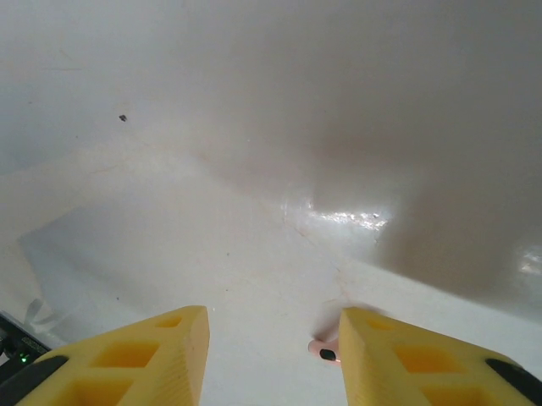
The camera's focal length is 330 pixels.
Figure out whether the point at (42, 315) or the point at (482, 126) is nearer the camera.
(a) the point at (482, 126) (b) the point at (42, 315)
a
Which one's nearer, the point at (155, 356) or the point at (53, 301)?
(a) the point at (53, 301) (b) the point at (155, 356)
b
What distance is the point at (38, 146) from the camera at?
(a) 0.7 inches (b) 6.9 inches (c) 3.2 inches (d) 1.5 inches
b
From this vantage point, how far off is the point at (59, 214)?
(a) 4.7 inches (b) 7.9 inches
b
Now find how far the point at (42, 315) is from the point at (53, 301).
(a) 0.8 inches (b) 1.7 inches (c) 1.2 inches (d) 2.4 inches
d
